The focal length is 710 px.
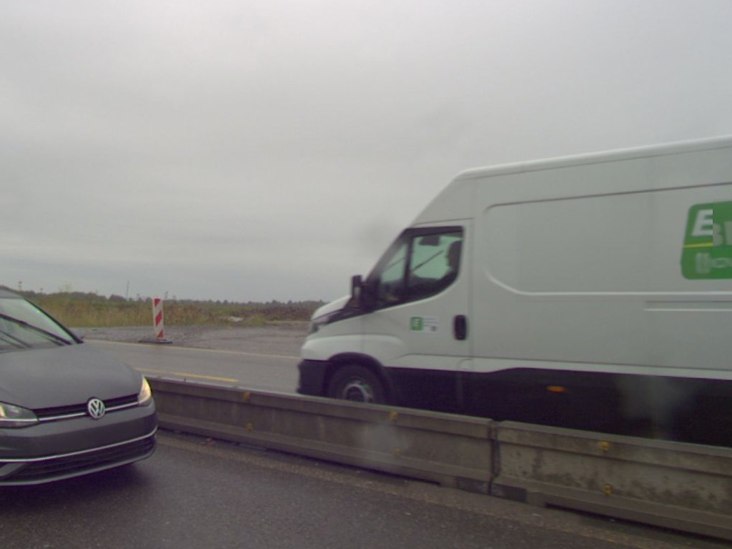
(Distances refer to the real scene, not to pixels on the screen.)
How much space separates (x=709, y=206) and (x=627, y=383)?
140 centimetres

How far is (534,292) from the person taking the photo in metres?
6.34

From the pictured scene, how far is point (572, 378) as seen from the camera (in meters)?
6.11

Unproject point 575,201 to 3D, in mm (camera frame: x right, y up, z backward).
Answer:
(1674, 586, -6238)

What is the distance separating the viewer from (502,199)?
21.0 ft

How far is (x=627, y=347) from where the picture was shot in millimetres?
5944

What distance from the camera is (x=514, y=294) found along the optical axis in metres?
6.44

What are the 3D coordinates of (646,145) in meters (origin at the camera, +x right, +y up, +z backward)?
(2.11, 0.97, -5.94)

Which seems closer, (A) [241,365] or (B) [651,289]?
(B) [651,289]

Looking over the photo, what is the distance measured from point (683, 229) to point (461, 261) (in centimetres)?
176

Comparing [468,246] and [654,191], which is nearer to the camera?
[654,191]

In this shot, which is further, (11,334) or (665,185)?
(11,334)

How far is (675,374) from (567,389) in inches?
30.2

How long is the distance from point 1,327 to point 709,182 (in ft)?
20.1

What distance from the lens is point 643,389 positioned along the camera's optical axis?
5870 mm

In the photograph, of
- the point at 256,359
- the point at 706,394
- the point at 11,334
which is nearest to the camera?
the point at 706,394

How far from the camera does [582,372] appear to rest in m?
6.07

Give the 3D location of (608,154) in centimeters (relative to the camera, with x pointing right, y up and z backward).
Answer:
(189, 94, -611)

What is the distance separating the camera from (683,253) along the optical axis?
5805 mm

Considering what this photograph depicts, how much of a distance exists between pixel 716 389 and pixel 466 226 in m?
2.21

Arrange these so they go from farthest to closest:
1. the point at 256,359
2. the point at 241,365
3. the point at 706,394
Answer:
1. the point at 256,359
2. the point at 241,365
3. the point at 706,394

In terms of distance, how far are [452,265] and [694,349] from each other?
1.99 metres

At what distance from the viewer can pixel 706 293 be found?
5.69m
